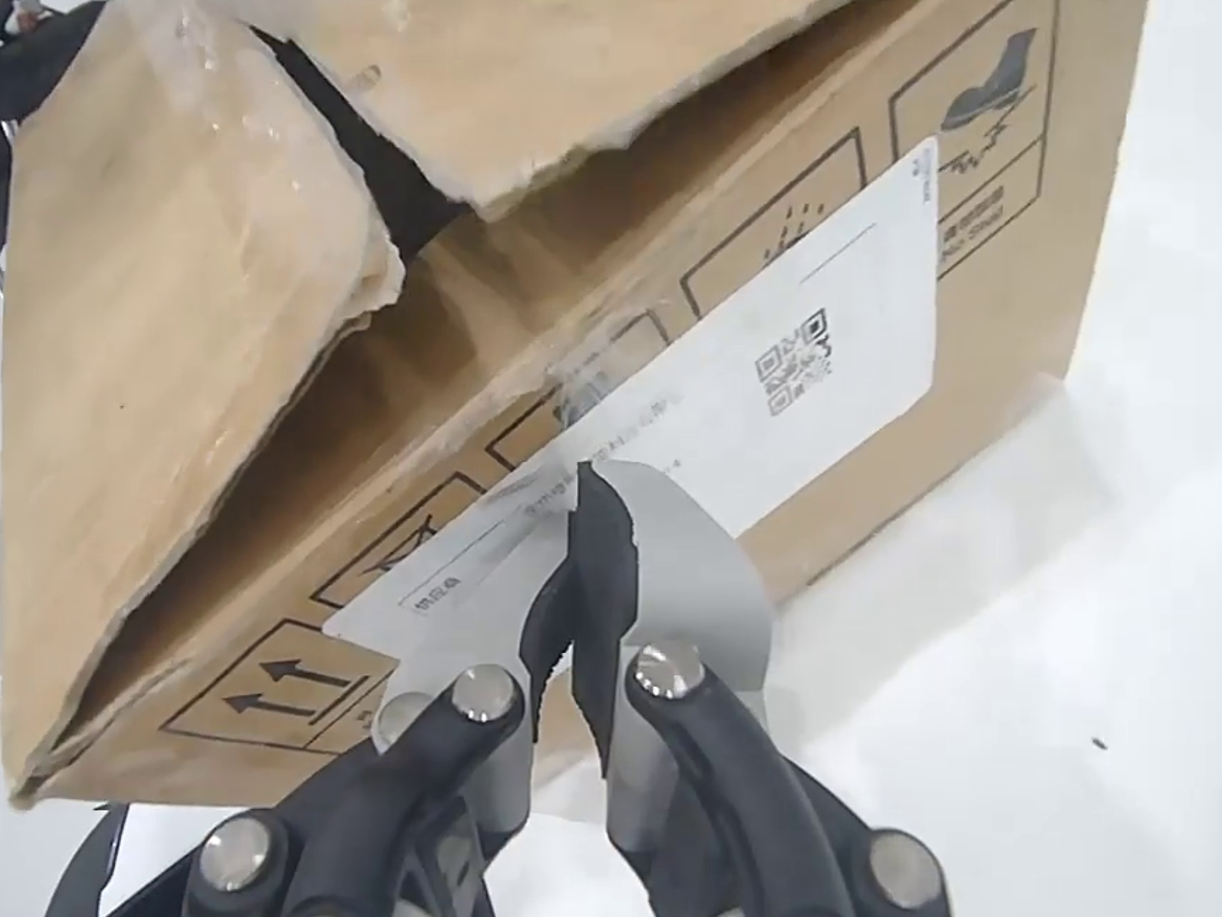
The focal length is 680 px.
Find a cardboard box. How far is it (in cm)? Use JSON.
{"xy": [200, 357], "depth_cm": 12.5}
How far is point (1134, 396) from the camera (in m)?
0.195
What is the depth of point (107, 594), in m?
0.116
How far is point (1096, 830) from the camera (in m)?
0.167
